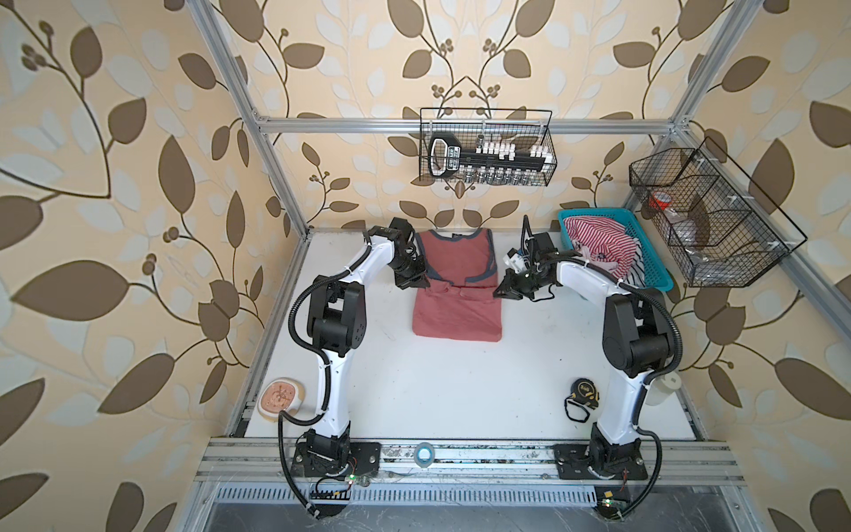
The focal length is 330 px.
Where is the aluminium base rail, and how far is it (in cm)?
(691, 463), 76.6 cm
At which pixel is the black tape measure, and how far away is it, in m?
(583, 391), 0.831 m
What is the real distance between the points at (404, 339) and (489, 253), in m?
0.432
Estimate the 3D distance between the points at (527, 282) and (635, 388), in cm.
34.1
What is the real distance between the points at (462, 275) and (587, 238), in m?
0.447
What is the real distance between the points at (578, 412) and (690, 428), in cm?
26.8
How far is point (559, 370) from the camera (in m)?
0.912
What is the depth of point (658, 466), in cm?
70.2
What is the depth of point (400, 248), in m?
0.773
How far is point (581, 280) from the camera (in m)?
0.644
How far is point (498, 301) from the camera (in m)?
0.948
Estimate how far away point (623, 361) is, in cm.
53.3
